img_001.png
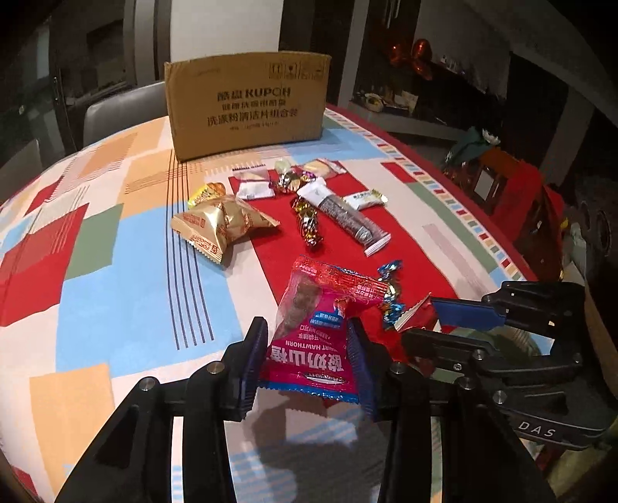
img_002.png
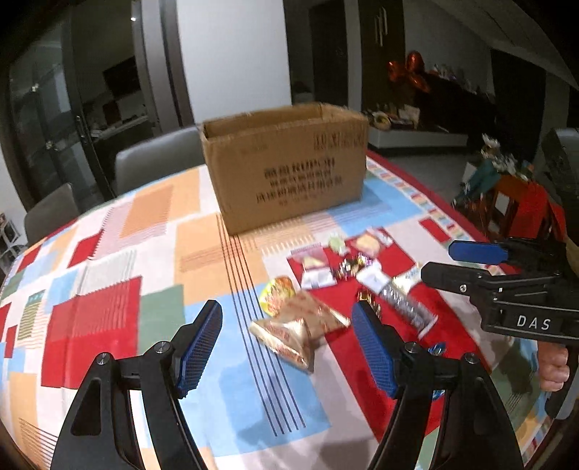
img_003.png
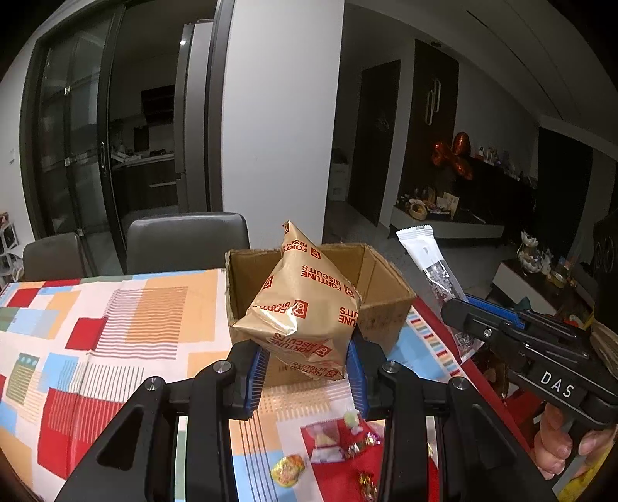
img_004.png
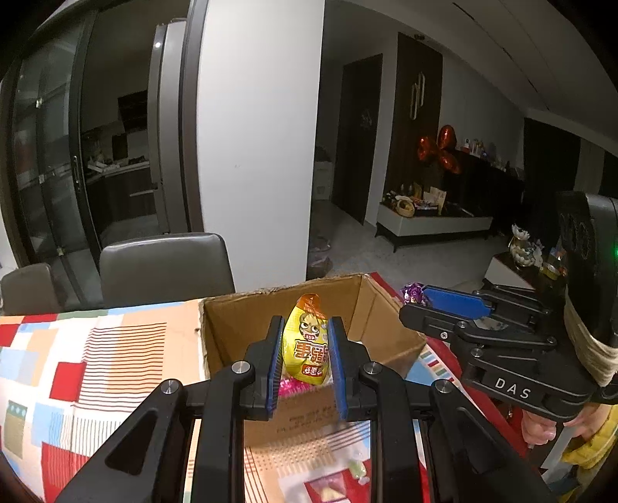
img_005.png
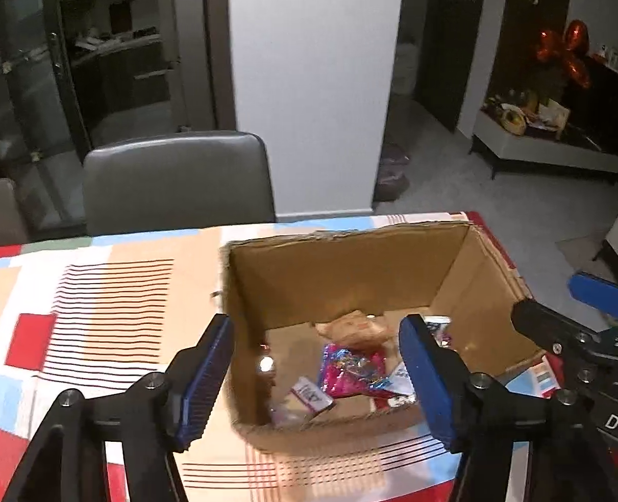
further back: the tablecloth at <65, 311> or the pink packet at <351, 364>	the tablecloth
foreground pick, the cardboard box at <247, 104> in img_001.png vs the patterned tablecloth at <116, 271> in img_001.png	the patterned tablecloth
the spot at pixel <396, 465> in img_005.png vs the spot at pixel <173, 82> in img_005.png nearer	the spot at pixel <396, 465> in img_005.png
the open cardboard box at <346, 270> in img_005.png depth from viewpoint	29.1 cm
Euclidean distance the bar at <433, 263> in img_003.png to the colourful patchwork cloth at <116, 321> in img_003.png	54.4 cm
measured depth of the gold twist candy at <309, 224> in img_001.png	20.7 cm
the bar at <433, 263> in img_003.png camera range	15.2 cm
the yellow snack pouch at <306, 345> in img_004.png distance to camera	10.6 cm
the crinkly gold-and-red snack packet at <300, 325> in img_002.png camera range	18.4 cm
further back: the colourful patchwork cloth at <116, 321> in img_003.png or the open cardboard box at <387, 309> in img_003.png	the colourful patchwork cloth
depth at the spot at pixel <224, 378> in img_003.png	7.3 cm
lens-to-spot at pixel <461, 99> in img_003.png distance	181.9 cm
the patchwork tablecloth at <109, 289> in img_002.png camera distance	26.9 cm
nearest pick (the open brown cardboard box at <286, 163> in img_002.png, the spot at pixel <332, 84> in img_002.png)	the open brown cardboard box at <286, 163> in img_002.png
